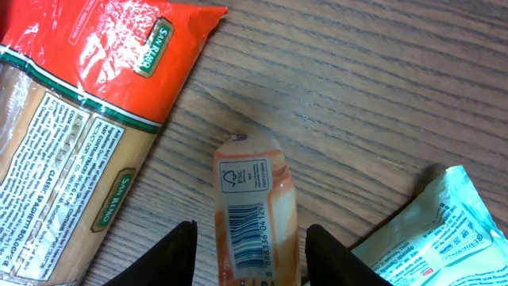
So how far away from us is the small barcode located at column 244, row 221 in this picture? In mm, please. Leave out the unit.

87

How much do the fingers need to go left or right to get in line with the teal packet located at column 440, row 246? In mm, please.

right by 84

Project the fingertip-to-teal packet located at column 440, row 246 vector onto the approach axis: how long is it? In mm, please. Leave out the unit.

13

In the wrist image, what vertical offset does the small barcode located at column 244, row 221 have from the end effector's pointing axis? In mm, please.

up by 10

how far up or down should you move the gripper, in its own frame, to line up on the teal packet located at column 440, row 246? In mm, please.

down by 19

